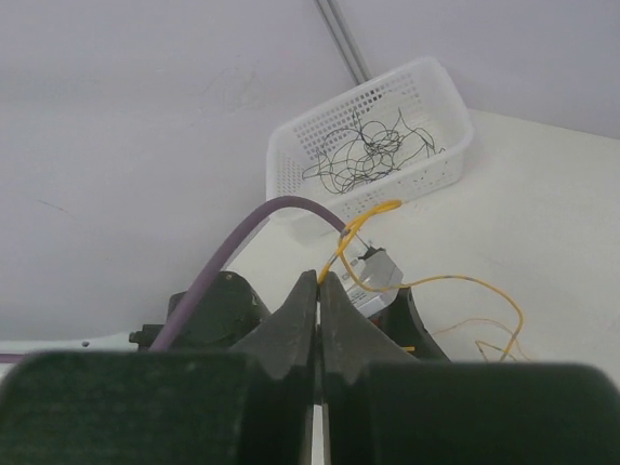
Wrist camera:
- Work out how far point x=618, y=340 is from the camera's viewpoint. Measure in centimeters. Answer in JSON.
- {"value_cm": 45.8}
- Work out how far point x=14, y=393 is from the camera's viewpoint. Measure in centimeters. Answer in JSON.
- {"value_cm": 3.3}
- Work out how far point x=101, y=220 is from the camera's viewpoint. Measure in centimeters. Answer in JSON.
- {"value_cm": 72.9}
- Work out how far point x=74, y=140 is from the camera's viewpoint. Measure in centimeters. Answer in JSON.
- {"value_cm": 65.7}
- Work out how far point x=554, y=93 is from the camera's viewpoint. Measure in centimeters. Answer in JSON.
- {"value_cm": 61.6}
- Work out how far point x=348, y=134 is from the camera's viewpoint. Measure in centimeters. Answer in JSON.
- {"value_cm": 85.8}
